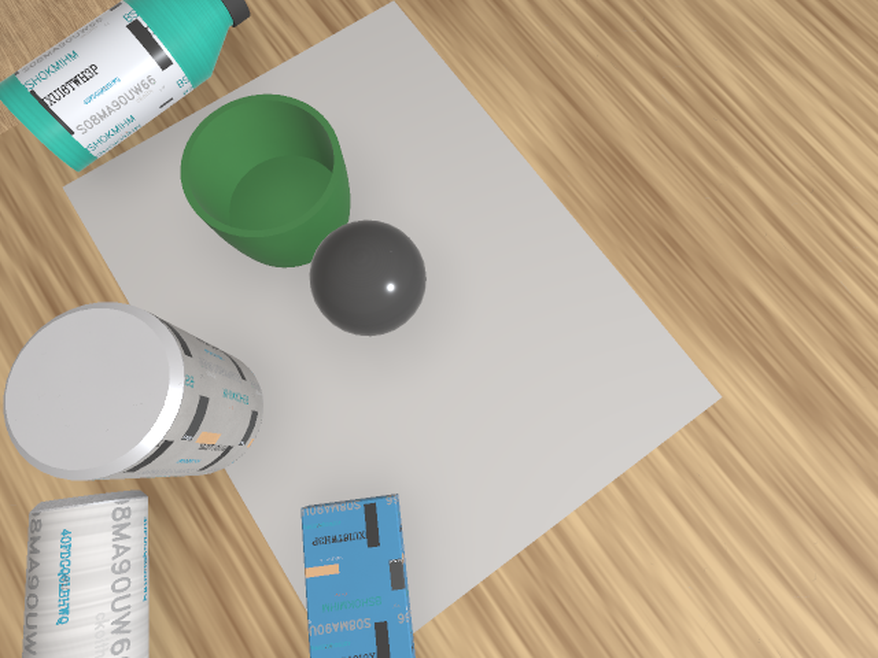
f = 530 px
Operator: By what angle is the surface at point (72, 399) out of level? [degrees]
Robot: ~0°
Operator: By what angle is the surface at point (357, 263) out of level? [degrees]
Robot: ~7°
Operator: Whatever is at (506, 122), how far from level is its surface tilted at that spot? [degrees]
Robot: ~0°
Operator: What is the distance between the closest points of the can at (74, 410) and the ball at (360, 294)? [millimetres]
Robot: ~55 millimeters
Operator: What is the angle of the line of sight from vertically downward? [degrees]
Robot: ~14°
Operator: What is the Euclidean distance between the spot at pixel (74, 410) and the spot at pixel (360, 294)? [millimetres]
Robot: ~133 millimeters
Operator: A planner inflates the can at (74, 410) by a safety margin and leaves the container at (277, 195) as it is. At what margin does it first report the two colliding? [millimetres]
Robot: ~58 millimeters
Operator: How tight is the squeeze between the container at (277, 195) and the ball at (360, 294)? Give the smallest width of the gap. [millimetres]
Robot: ~6 millimeters
